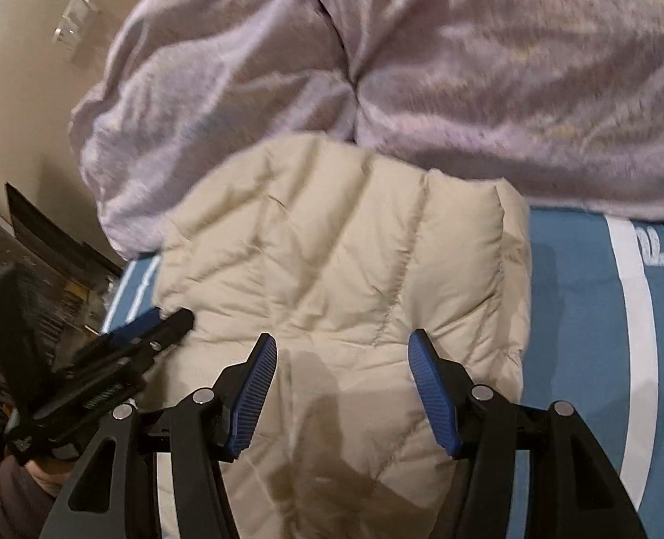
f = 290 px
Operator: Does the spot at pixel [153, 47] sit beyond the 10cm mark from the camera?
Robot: Yes.
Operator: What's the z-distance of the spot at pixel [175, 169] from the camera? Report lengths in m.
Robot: 0.319m.
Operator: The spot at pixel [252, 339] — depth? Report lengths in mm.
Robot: 152mm.
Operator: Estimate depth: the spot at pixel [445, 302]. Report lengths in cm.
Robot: 11.0cm.
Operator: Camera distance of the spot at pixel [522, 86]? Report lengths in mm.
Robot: 131mm.
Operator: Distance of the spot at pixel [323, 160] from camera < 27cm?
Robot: Yes.
